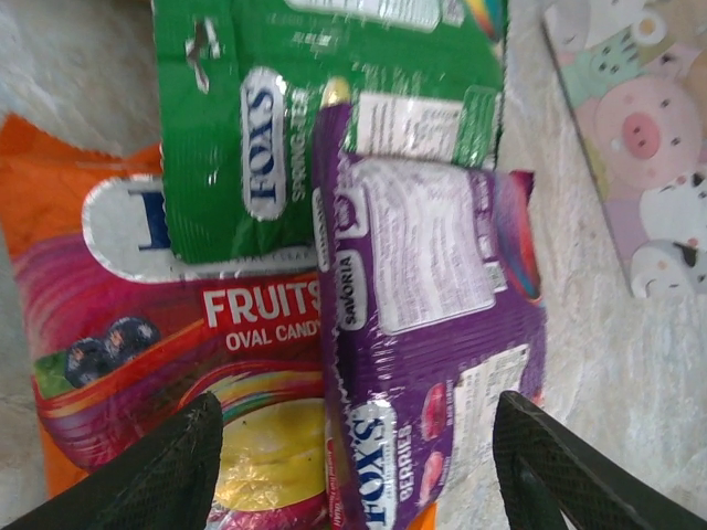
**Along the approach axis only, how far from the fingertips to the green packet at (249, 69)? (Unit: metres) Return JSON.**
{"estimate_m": 0.069}

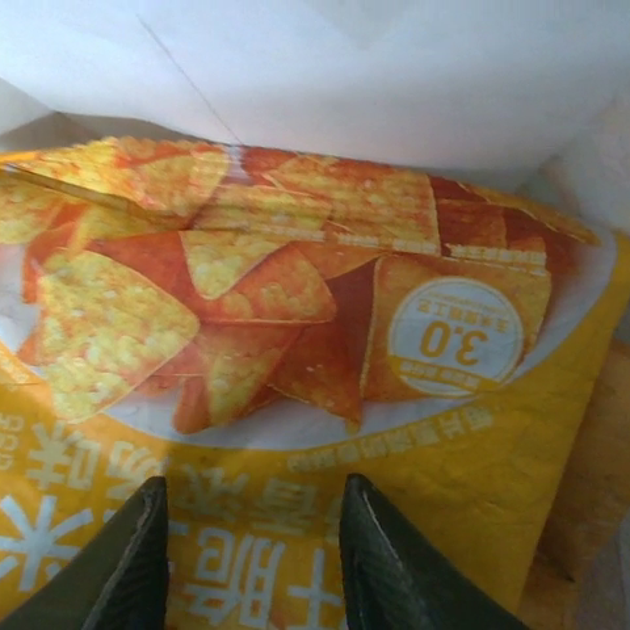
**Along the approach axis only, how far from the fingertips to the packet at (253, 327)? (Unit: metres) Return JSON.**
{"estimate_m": 0.014}

